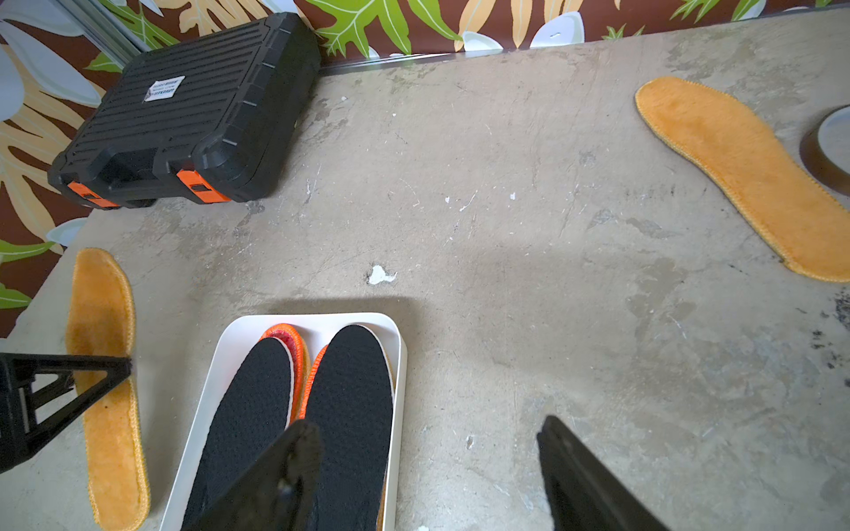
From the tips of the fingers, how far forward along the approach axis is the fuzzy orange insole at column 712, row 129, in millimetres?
around 248 millimetres

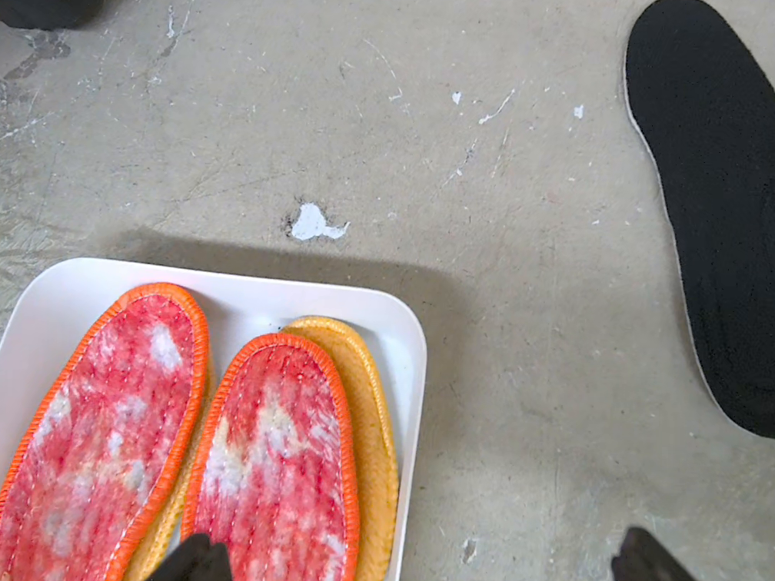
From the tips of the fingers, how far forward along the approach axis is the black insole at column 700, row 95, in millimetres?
around 239 millimetres

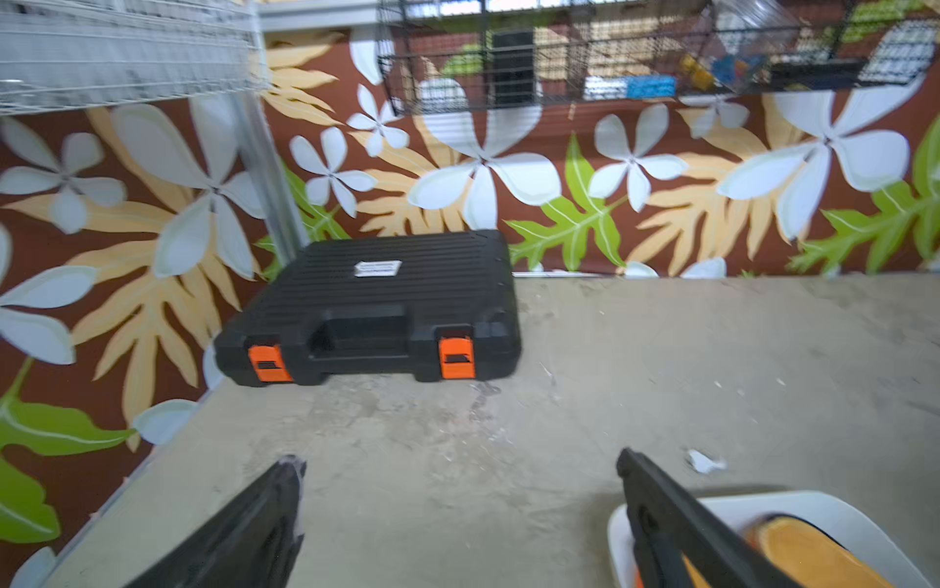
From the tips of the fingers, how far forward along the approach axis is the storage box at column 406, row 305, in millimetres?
around 288 millimetres

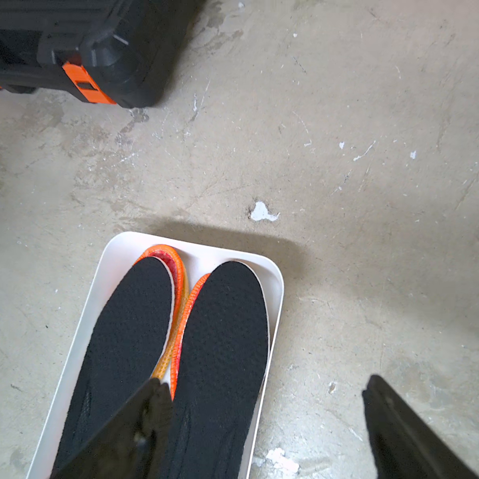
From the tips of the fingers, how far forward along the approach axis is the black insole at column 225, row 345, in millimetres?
around 103 millimetres

